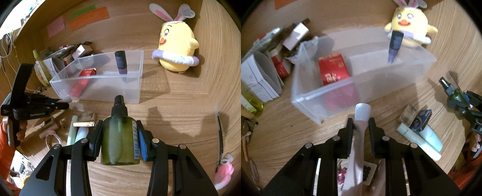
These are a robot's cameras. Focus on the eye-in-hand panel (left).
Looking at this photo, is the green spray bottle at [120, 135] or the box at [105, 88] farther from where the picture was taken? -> The box.
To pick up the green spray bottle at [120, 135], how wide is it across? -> 1.4 inches.
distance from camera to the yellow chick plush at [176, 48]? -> 7.3 inches.
